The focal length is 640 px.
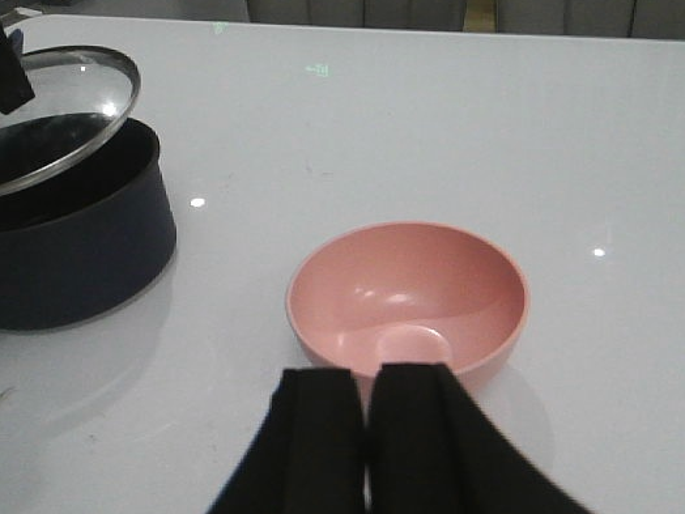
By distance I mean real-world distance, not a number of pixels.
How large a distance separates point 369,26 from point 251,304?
1.060m

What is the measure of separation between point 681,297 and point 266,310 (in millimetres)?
274

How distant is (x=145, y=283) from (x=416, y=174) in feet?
0.824

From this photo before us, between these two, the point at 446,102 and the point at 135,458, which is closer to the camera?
the point at 135,458

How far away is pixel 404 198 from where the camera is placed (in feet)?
1.784

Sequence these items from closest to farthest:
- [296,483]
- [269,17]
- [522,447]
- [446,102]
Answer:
[296,483] < [522,447] < [446,102] < [269,17]

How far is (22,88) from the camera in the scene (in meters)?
0.366

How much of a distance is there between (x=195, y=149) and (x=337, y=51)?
291 mm

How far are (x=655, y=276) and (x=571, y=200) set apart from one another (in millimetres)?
105

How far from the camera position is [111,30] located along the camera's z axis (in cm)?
97.4

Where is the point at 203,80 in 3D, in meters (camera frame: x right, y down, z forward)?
(-0.171, -0.217, 0.791)

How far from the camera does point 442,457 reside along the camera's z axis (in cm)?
8.6

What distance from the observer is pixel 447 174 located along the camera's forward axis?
0.568 m

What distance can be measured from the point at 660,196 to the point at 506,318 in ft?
0.790

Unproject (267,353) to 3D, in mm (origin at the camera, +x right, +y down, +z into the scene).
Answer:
(-47, 61, 408)

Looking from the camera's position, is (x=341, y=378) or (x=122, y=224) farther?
(x=122, y=224)

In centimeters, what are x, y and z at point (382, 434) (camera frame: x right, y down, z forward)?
(0.5, 2.4, 8.9)

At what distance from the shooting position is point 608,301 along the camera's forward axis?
0.424 metres

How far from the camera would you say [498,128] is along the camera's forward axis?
2.075ft

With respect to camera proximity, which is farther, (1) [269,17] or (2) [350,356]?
(1) [269,17]

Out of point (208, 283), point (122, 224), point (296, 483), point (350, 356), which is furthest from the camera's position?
point (208, 283)

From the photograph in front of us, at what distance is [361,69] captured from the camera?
78.2 centimetres

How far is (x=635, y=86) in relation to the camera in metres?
0.684
